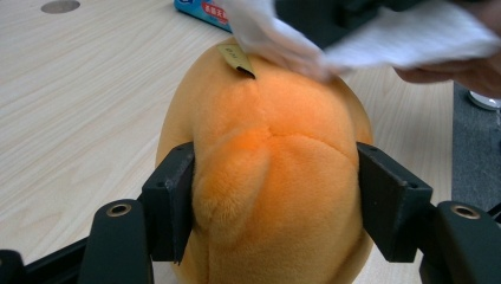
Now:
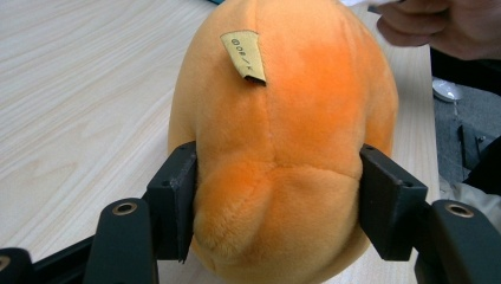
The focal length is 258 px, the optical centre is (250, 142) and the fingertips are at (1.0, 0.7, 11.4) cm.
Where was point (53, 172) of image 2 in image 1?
[39, 222]
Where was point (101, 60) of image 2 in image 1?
[100, 98]
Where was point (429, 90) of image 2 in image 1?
[448, 128]
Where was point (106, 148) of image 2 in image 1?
[93, 195]
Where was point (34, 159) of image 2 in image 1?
[24, 207]
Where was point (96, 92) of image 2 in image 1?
[91, 133]
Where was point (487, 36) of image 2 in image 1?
out of view
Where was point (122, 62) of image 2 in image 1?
[120, 98]
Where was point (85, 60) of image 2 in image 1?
[86, 98]
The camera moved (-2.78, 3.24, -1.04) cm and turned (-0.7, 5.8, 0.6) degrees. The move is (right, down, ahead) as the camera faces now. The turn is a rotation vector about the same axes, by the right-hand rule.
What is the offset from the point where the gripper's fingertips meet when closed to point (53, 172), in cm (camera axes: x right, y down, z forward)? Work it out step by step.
Same point in image 1: (39, 222)
Lens distortion: small
With the camera's turn undone = (39, 222) rotated by (0.7, -5.8, -0.6) degrees = (-7, 229)
Disparity in x = -7 − 53 = -60 px
Pixels from centre = -7 − 250 = -257 px
Depth = (focal length × move right − pixels from centre × move ahead) / disparity = (258 × (-2.78) − (-257) × (-1.04)) / (-60) = (-717.24 − 267.28) / (-60) = -984.52 / (-60) = 16.4 cm
Right of the camera ≈ -12.7 cm
Down from the camera ≈ 1.9 cm
From the fingertips = (right, down, depth) − fingertips = (-12.7, 1.9, 16.4) − (1.0, 0.7, 11.4) = (-13.7, 1.2, 5.0) cm
Between the fingers? no
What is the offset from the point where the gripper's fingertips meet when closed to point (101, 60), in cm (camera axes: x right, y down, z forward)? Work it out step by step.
Same point in image 1: (100, 98)
Lens distortion: small
With the camera's turn undone = (100, 98) rotated by (0.7, -5.8, -0.6) degrees = (62, 93)
Disparity in x = 62 − 101 = -39 px
Pixels from centre = 62 − 250 = -188 px
Depth = (focal length × move right − pixels from centre × move ahead) / disparity = (258 × (-2.78) − (-188) × (-1.04)) / (-39) = (-717.24 − 195.52) / (-39) = -912.76 / (-39) = 23.4 cm
Right of the camera ≈ -13.7 cm
Down from the camera ≈ -7.5 cm
From the fingertips = (right, down, depth) − fingertips = (-13.7, -7.5, 23.4) − (1.0, 0.7, 11.4) = (-14.7, -8.2, 12.0) cm
Between the fingers? no
